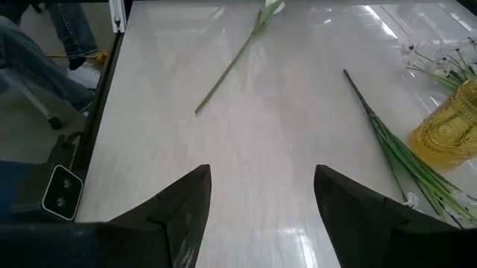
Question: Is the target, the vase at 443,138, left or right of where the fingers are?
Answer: Right.

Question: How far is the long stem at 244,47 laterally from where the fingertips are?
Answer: Left 8 mm.

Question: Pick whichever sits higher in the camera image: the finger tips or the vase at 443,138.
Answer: The vase at 443,138.

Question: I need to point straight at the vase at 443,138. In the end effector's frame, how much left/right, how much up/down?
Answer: Right 215 mm, then down 42 mm.

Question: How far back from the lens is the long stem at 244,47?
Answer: Approximately 419 mm.

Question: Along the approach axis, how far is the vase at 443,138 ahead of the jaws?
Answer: Approximately 154 mm.

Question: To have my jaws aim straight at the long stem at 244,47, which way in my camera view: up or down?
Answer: Up.

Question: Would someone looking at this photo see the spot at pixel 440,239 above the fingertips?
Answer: No.

